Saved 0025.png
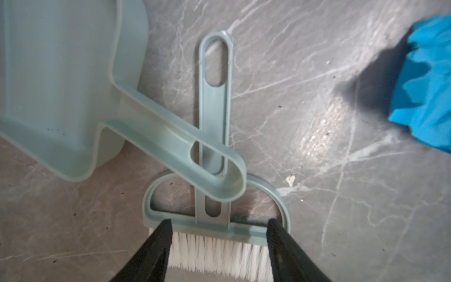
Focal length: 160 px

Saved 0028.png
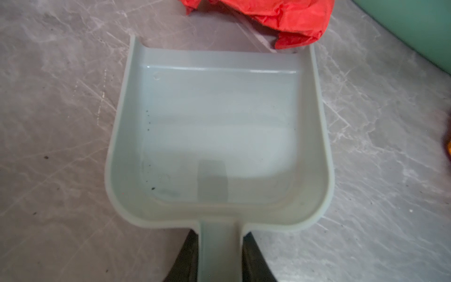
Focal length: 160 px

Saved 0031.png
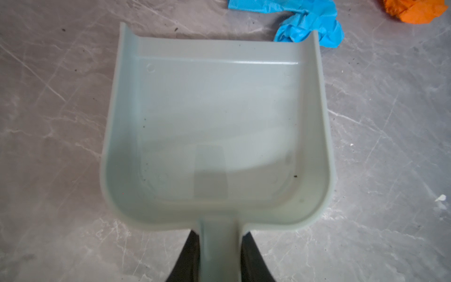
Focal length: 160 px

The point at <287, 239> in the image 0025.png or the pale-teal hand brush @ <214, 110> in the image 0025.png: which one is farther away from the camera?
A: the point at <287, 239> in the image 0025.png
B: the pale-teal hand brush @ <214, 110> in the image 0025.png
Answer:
B
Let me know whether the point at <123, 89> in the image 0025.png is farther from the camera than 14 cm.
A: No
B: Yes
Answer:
A
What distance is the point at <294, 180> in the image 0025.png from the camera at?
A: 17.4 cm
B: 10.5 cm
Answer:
B
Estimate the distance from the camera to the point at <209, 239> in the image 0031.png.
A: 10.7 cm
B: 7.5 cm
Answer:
B
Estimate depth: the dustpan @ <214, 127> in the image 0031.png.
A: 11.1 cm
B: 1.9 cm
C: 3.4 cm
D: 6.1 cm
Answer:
A
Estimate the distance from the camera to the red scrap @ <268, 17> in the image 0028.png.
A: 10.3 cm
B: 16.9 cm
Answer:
A
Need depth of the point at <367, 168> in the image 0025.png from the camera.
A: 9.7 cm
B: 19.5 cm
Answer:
A
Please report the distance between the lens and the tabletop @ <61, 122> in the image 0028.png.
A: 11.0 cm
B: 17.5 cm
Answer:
A
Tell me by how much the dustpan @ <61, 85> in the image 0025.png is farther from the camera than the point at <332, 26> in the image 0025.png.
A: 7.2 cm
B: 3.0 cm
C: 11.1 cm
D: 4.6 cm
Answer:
B
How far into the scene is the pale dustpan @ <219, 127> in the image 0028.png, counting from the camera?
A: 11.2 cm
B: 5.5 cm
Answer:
A
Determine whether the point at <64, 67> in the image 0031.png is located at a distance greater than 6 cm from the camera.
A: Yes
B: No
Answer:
A
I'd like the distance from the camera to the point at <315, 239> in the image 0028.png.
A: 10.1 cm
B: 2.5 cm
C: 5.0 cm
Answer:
A
